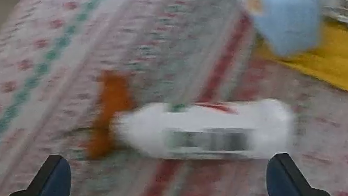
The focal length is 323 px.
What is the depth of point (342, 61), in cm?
22.2
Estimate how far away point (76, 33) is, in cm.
31.4
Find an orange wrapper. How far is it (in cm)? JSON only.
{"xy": [110, 107], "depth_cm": 24.3}
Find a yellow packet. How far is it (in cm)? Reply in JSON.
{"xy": [345, 63], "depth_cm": 22.0}
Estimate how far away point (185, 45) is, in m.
0.278
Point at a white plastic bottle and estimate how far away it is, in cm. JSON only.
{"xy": [206, 130], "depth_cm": 19.6}
